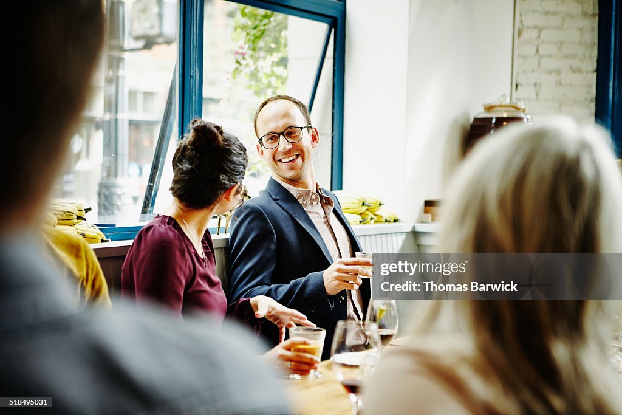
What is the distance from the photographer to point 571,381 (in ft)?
2.46

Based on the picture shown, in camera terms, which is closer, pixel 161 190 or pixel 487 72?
pixel 161 190

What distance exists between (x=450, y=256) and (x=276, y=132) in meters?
1.87

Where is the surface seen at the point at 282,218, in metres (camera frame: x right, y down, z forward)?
(-0.11, 0.04, 2.41)

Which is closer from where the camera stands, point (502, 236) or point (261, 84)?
point (502, 236)

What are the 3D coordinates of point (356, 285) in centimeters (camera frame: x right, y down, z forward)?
(16, 27, 216)

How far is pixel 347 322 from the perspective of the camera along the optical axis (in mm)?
1213

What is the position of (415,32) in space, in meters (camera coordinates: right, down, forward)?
(0.62, -1.05, 3.74)

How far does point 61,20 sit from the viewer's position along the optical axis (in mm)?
315

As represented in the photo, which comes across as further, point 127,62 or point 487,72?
point 487,72

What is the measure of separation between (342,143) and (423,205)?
2.12 ft

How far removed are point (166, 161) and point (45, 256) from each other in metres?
2.75

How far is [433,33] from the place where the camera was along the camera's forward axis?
388 cm

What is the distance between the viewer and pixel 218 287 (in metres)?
2.11

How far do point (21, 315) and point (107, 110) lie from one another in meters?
2.49

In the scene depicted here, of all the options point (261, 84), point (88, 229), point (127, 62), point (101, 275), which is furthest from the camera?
point (261, 84)

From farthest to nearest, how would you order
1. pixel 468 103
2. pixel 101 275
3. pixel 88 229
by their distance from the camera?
pixel 468 103
pixel 88 229
pixel 101 275

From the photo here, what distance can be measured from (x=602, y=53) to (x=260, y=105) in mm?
2977

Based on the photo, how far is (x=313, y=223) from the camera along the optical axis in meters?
2.51

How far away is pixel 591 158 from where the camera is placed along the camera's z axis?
79 cm

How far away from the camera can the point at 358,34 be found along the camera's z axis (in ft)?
12.8

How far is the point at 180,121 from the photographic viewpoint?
3.04 m

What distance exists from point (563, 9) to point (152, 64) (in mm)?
3004
